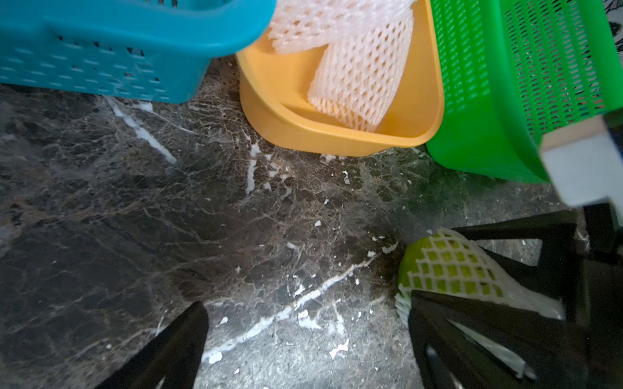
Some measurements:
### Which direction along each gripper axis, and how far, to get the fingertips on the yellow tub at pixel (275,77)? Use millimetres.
Shift 26 millimetres to the left, 83 millimetres up and 150 millimetres forward.

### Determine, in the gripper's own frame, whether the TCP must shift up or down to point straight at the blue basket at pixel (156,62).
Move the gripper up.

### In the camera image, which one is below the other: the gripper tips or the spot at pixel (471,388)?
In the camera image, the spot at pixel (471,388) is below the gripper tips.

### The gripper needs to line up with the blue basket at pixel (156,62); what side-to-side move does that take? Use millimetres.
Roughly 68 millimetres to the left.

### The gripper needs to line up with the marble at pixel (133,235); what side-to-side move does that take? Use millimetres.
Roughly 108 millimetres to the left.

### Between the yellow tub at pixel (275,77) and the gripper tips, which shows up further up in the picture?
The yellow tub at pixel (275,77) is further up in the picture.

